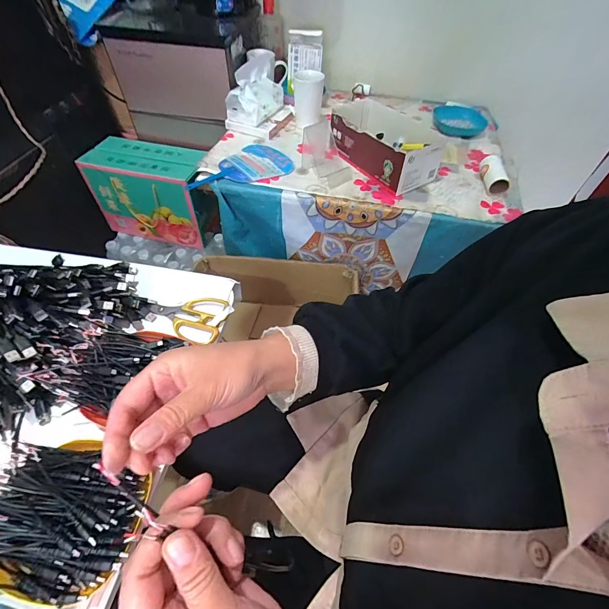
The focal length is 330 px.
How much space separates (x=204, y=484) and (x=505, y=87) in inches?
53.18

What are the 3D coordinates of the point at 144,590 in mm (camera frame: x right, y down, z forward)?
(-84, 150, 172)

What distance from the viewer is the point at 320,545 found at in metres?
0.383

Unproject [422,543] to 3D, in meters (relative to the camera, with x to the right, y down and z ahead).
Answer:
(0.081, 0.164, 0.226)

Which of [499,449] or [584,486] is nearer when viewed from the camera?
[584,486]

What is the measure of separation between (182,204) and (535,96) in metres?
1.167

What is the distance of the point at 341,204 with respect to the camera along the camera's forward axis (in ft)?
2.320

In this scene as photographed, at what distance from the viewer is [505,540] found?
0.193 metres

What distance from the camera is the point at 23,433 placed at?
0.413 m

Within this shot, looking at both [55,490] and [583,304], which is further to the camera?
[55,490]

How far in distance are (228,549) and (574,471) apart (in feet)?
0.635

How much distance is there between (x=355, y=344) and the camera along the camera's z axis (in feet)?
1.077

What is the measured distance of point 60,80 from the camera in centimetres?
79.4

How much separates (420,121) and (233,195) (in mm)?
564

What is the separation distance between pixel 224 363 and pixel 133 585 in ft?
0.442

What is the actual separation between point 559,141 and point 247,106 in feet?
3.606

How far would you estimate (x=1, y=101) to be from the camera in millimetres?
679

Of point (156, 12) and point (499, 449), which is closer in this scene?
point (499, 449)

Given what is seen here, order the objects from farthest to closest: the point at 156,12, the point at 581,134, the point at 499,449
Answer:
the point at 581,134 > the point at 156,12 > the point at 499,449

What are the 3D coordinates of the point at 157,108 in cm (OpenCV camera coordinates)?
(-40.8, -54.4, 90.9)

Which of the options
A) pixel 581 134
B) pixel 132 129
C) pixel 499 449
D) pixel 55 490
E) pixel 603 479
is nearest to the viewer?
pixel 603 479

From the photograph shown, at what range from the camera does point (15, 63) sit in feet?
2.281

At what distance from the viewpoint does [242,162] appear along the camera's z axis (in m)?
0.767
